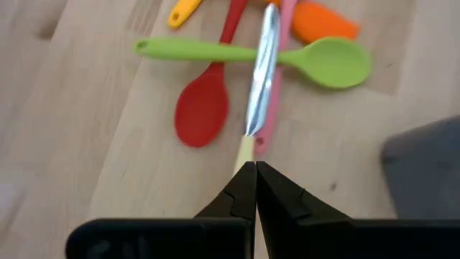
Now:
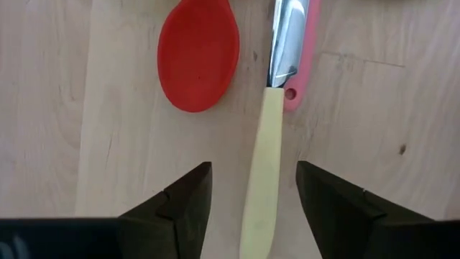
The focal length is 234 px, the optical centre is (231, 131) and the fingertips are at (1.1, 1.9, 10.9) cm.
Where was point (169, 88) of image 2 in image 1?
[180, 130]
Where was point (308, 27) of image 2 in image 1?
[272, 99]
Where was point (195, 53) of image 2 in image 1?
[199, 110]
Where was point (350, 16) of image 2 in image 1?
[299, 96]
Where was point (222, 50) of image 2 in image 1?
[217, 110]
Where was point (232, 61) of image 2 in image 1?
[222, 117]
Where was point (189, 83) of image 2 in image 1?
[194, 127]
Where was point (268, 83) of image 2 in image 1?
[245, 132]
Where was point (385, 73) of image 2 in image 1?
[320, 134]
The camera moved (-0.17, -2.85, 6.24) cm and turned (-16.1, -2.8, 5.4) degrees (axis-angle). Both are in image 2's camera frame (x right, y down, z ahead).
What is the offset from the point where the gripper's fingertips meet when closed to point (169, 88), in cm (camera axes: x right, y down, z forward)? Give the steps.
In image 1: (180, 130)
Lens distortion: small
Corrected for the turn = (180, 130) rotated by (16.1, 2.8, -5.4) degrees = (187, 67)
Disparity in y = 67 − 88 = -21 px
Pixels from centre = 67 − 131 = -64 px
Depth = (focal length × move down − pixels from centre × move ahead) / disparity = (234 × (-2.85) − (-64) × 6.24) / (-21) = (-666.9 − (-399.36)) / (-21) = -267.54 / (-21) = 12.7 cm
Right of the camera = (x − centre x) × depth / focal length = (169 − 231) × 12.7 / 234 = -3.4 cm
Down from the camera = (y − centre y) × depth / focal length = (88 − 131) × 12.7 / 234 = -2.3 cm
Offset = (right, down, depth) − fingertips = (-3.4, -2.3, 12.7) − (1.1, 1.9, 10.9) = (-4.5, -4.2, 1.8) cm
Between the fingers? no
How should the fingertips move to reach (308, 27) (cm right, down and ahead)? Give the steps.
In image 1: (272, 99)
Lens distortion: small
Corrected for the turn = (272, 99) rotated by (16.1, 2.8, -5.4) degrees = (281, 22)
Disparity in x = 281 − 308 = -27 px
Pixels from centre = 281 − 231 = 50 px
Depth = (focal length × move right − pixels from centre × move ahead) / disparity = (234 × (-0.17) − 50 × 6.24) / (-27) = (-39.78 − 312) / (-27) = -351.78 / (-27) = 13.0 cm
Right of the camera = (x − centre x) × depth / focal length = (308 − 231) × 13.0 / 234 = 4.3 cm
Down from the camera = (y − centre y) × depth / focal length = (27 − 131) × 13.0 / 234 = -5.8 cm
Offset = (right, down, depth) − fingertips = (4.3, -5.8, 13.0) − (1.1, 1.9, 10.9) = (3.2, -7.7, 2.1) cm
Between the fingers? no
